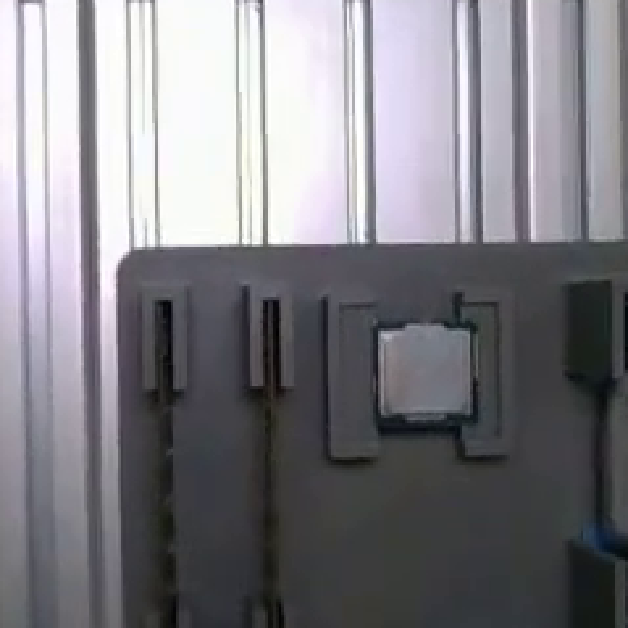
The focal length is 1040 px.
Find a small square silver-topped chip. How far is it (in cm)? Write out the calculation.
Location: (426, 358)
Edge pixels: (426, 324), (426, 421)
Size in pixels = 421 − 324 = 97 px
True size ≈ 3.3 cm
Distance from the camera = focal length × true size / size in pixels = 1040 × 3.3 / 97 = 35.4 cm
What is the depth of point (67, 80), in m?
0.370
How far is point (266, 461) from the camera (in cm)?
36.3
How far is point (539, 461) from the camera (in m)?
0.368
